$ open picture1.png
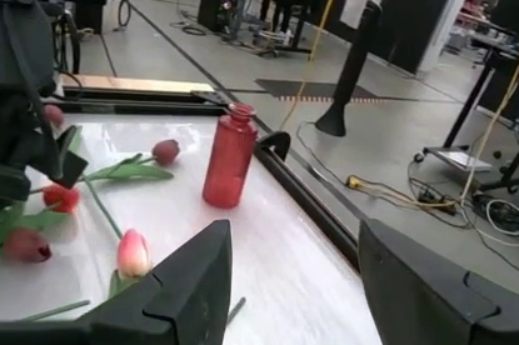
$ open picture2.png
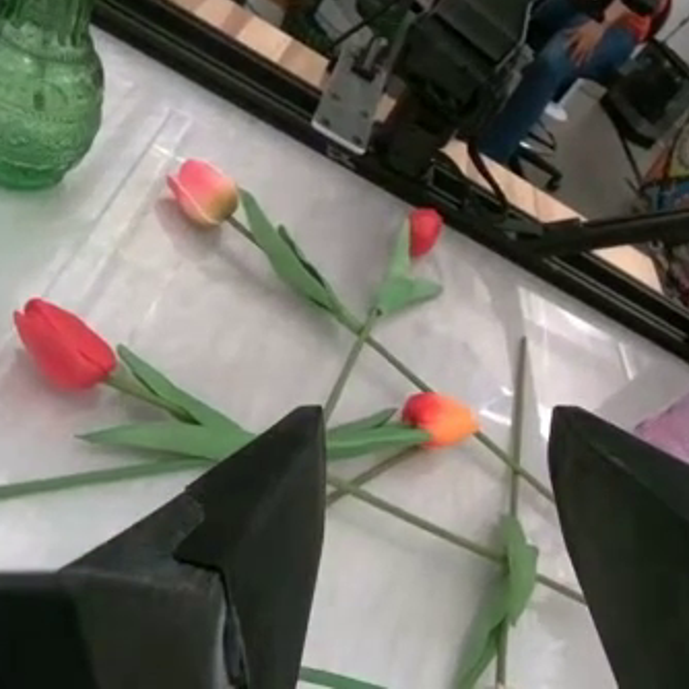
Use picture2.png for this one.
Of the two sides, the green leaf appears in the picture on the left.
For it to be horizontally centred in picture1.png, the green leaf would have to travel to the right.
